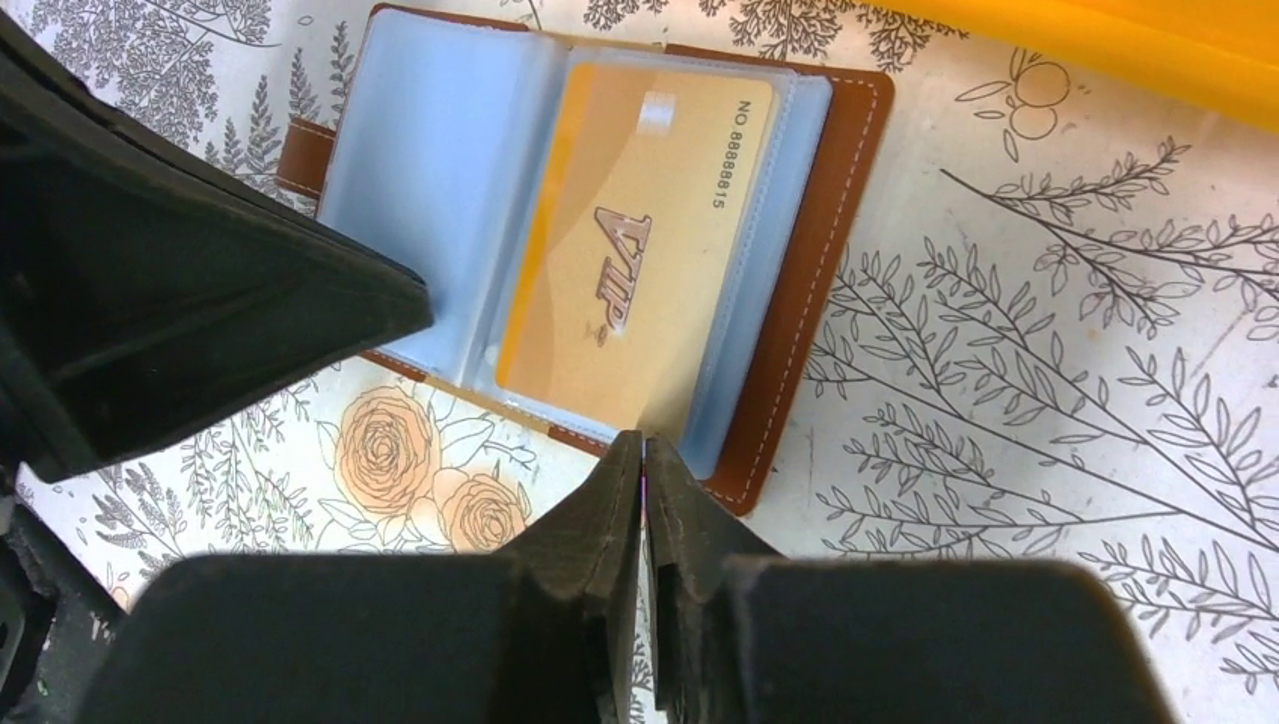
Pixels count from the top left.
Is the horizontal gap from the card holder seen at (383, 204) to the left edge bigger than half the image width?
no
To centre the card holder seen at (383, 204), which direction would be counterproductive to pan, right or left?
right
